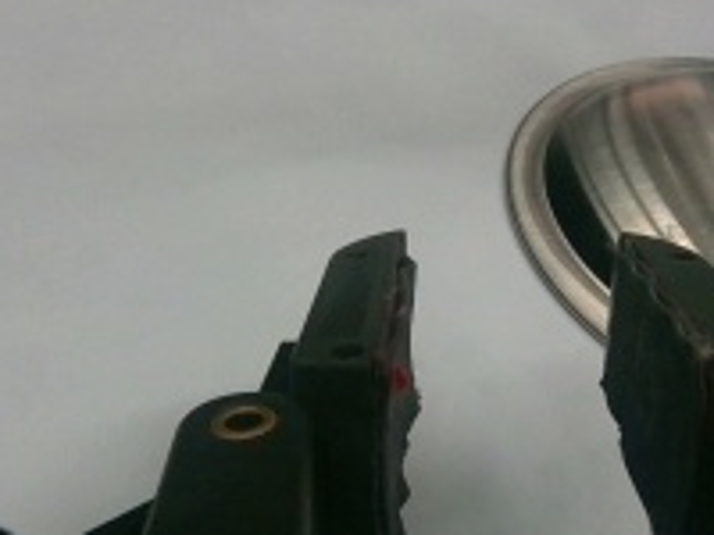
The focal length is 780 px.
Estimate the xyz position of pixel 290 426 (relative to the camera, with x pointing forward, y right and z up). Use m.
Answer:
(0.071, -0.006, -0.014)

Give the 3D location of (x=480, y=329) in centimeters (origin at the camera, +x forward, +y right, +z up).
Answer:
(16.2, 2.6, -1.3)

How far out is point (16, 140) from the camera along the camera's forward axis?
0.203m

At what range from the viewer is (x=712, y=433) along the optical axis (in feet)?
0.232

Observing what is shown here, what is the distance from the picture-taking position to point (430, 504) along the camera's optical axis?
0.133 meters

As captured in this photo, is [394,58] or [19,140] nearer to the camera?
[19,140]

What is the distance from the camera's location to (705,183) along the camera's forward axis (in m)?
0.190

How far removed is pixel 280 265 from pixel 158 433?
4.7 centimetres

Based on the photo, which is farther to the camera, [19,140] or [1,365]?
[19,140]

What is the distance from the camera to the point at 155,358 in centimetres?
15.6

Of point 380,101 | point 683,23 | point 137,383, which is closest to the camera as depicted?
point 137,383

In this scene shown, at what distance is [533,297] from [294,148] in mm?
76

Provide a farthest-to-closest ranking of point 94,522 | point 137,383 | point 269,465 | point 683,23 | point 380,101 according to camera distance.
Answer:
point 683,23 > point 380,101 > point 137,383 > point 94,522 > point 269,465

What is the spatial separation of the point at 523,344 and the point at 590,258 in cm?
3.0

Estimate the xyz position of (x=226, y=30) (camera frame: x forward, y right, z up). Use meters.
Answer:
(0.246, -0.039, 0.073)

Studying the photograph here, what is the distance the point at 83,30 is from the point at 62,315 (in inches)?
4.53

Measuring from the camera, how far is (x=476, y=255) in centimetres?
17.8

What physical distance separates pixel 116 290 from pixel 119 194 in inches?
1.23

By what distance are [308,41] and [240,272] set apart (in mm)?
101

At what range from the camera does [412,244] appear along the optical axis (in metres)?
0.181

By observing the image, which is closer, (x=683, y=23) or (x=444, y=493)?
(x=444, y=493)

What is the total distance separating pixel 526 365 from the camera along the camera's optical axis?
0.155 m

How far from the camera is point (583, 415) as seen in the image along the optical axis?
0.147 meters
